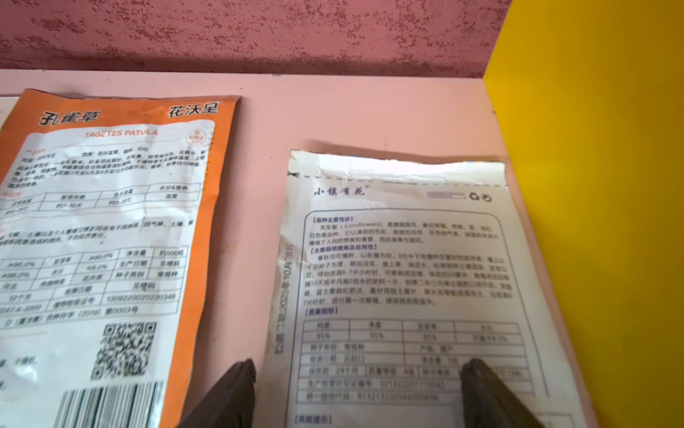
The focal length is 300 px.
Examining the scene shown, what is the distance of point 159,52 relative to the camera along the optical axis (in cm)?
36.7

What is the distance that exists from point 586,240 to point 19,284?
207mm

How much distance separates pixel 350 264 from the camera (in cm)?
12.5

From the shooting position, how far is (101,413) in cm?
9.9

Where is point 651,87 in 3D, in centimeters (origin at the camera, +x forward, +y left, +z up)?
(7.8, -8.4, 3.2)

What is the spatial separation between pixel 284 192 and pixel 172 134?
68 mm

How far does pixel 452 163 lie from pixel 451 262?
52 millimetres

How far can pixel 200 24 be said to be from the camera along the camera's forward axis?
33.2 centimetres

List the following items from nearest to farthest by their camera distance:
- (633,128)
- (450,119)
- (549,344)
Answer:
(633,128)
(549,344)
(450,119)

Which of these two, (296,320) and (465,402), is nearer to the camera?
(465,402)

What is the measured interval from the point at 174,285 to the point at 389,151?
111 millimetres

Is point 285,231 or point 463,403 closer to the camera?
point 463,403

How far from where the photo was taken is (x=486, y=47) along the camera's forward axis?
0.31 m

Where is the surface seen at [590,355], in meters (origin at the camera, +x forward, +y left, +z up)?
(0.099, -0.083, -0.044)

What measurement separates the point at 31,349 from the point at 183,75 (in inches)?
5.87

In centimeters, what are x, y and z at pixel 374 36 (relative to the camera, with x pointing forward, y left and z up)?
(31.8, -3.5, 17.6)

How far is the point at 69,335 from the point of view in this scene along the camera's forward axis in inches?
4.32

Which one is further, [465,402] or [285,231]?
[285,231]

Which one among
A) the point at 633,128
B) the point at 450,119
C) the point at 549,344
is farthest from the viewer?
the point at 450,119

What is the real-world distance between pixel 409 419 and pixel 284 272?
0.212 feet

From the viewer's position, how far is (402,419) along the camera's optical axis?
0.318 ft

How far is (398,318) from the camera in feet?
0.37

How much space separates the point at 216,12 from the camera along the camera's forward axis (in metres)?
0.32
